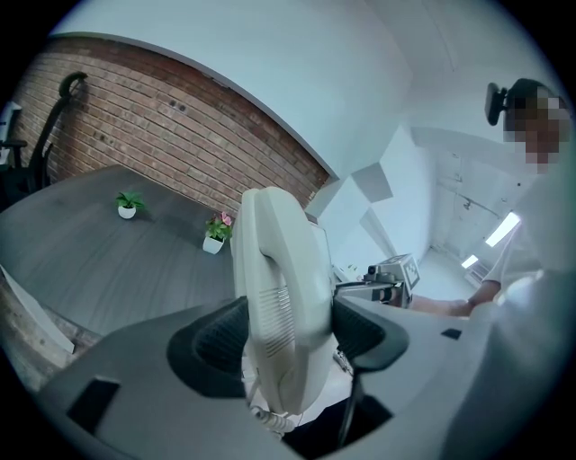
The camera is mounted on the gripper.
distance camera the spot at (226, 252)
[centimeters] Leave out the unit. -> 53.5
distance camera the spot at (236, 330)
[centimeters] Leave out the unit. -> 6.7
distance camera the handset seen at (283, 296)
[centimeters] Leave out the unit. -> 9.4
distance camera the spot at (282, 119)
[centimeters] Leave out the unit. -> 60.5
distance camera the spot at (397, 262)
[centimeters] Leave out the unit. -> 21.1
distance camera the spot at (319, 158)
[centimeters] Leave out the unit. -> 81.3
